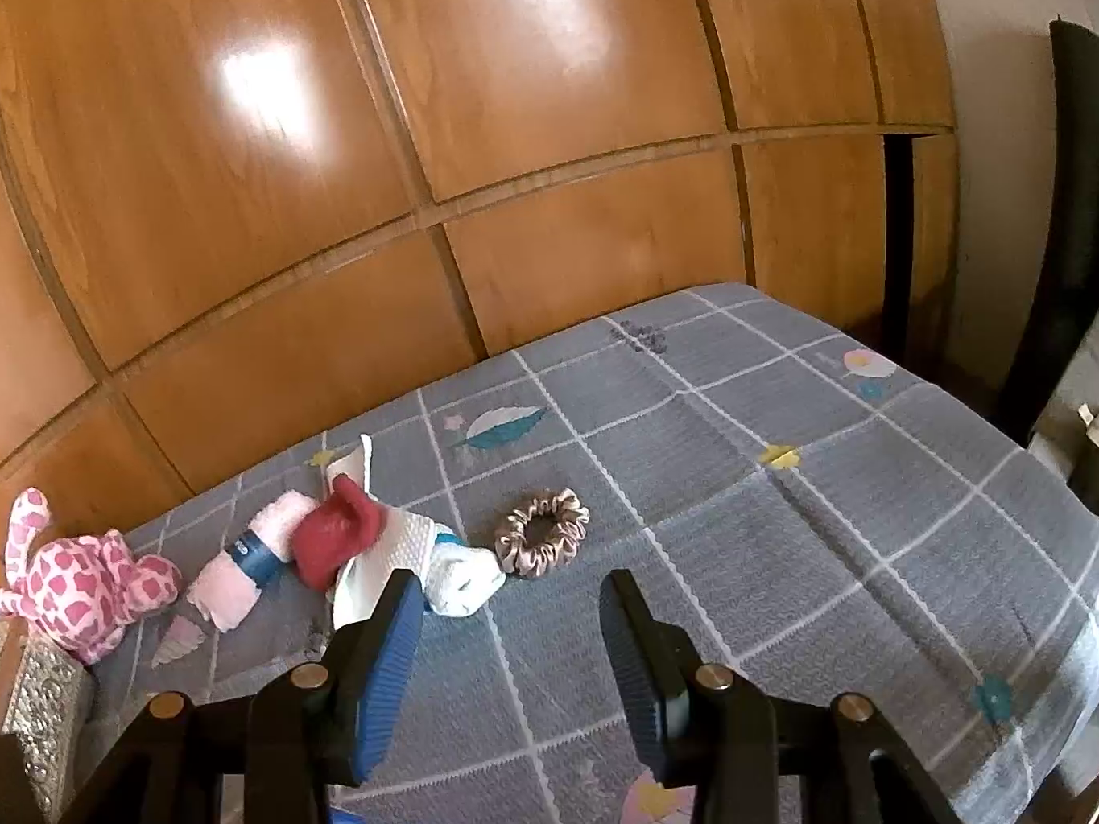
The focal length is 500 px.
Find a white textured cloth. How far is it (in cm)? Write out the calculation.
Pixel: (464, 575)
Edges: (451, 616), (474, 548)
Size in the image = sqrt((474 - 451)**2 + (616 - 548)**2) = 72 px
Actual size ~ 3.9 cm
Depth = focal length * actual size / size in the image = 500 * 3.9 / 72 = 27.1 cm
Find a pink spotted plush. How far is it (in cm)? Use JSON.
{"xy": [125, 590], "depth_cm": 31.4}
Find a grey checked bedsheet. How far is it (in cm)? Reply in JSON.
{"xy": [836, 528], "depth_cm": 24.1}
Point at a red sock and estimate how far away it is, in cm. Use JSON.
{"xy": [349, 521], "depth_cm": 29.9}
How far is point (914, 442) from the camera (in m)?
0.26
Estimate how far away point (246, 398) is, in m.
0.47
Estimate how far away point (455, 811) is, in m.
0.18
